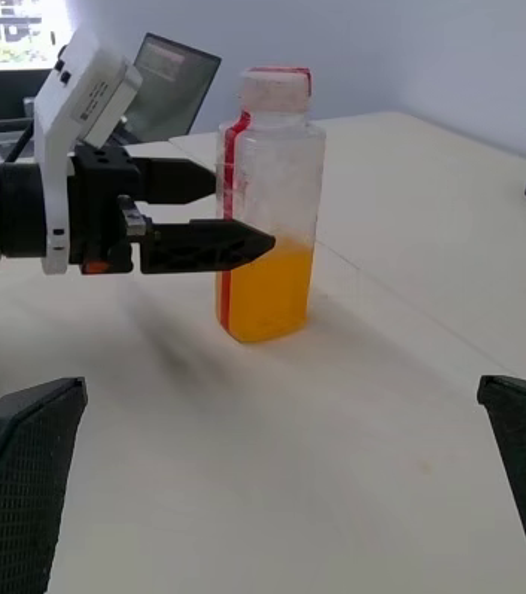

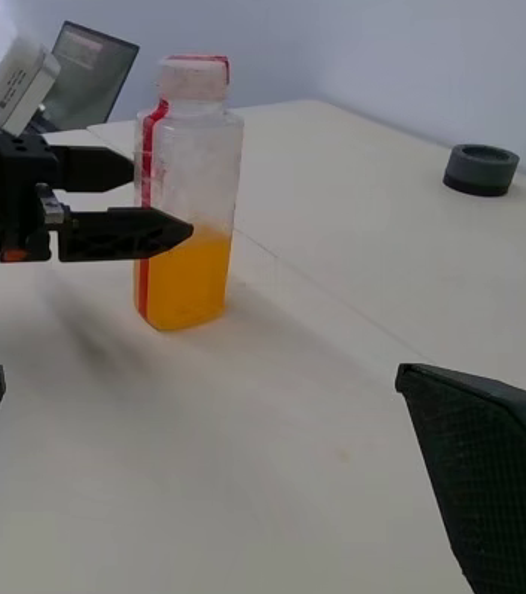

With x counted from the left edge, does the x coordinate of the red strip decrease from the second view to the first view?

no

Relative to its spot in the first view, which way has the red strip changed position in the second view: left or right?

left

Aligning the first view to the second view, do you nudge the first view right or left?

left

